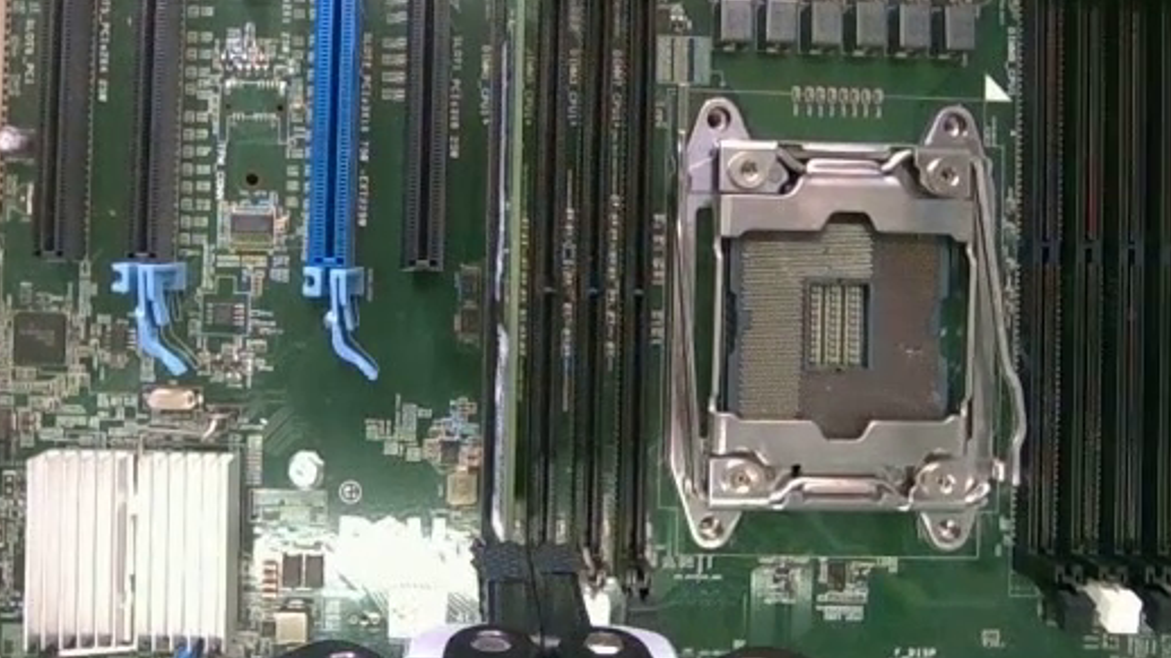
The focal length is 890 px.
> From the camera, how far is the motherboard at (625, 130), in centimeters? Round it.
21 centimeters
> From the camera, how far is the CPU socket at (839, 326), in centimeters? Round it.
20 centimeters
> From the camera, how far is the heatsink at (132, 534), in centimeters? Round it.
19 centimeters
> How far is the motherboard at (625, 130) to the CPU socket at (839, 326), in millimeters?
67 millimeters
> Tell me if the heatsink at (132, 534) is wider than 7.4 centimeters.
no
